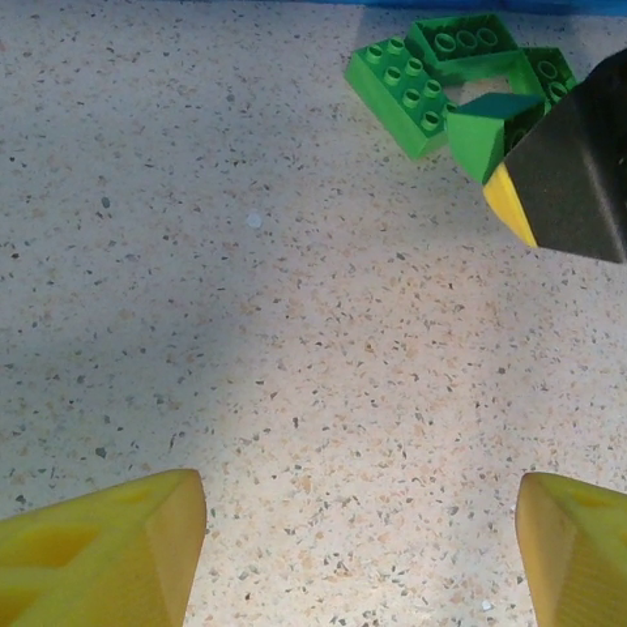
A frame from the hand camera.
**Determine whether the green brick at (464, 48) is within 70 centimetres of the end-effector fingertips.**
yes

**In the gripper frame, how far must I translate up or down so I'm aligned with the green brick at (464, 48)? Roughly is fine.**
up: 8 centimetres

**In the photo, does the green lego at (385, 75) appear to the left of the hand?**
no

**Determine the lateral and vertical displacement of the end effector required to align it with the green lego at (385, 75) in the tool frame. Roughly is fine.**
right: 1 centimetre, up: 6 centimetres

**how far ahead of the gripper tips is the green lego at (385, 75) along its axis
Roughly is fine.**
~22 centimetres

